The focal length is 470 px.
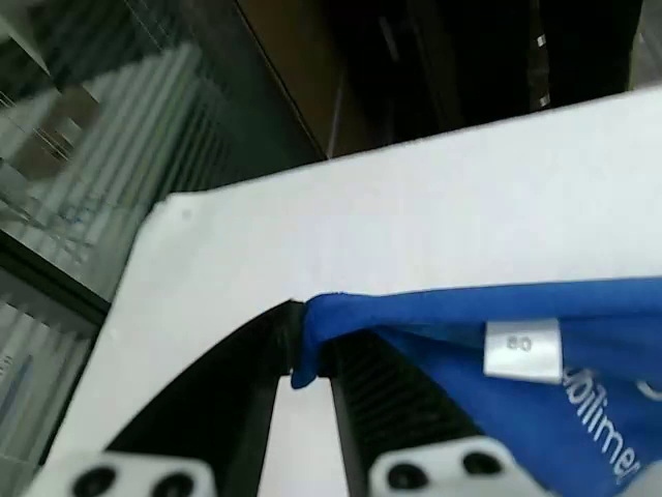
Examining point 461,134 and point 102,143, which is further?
point 102,143

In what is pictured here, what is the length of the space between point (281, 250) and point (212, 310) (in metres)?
0.109

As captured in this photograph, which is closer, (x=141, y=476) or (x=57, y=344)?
(x=141, y=476)

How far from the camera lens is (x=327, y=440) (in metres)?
0.404

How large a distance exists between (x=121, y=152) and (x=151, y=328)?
16.79 inches

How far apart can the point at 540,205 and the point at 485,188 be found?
61mm

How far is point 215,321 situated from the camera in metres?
0.544

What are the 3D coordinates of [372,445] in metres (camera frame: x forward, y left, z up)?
(0.084, -0.008, -0.035)

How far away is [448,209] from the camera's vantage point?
0.507 metres

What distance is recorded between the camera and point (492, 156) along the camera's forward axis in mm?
529

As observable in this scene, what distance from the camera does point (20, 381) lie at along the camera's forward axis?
0.632 m

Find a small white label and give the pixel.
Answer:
(522,351)

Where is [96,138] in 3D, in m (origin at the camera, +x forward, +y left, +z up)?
(0.822, 0.410, 0.192)

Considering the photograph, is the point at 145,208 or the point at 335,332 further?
the point at 145,208

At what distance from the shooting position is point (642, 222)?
0.414m

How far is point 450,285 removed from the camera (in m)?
0.450

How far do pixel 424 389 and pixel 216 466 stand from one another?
4.3 cm

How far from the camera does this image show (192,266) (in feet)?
2.042
